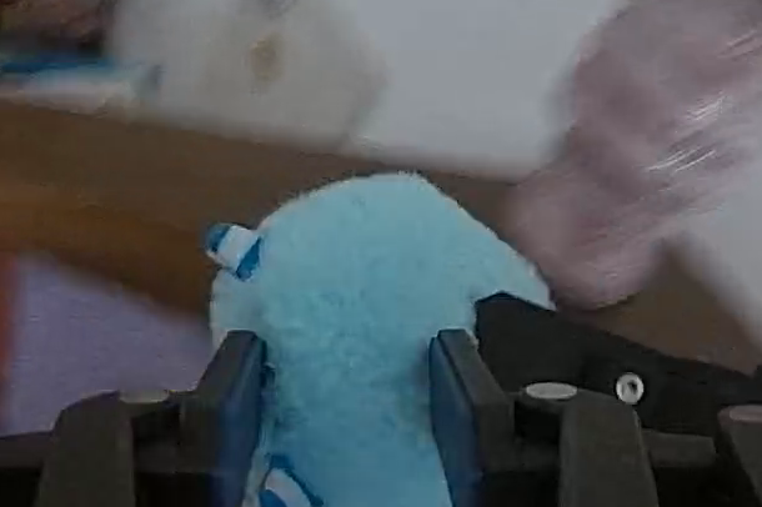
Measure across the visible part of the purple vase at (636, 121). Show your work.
Actual span: about 12.4 cm
Endpoints: (571, 76), (725, 184)
Apparent span = sqrt((725 - 571)^2 + (184 - 76)^2) = 188 px
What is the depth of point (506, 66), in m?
1.051
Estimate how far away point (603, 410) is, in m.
0.094
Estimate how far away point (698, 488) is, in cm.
8.8
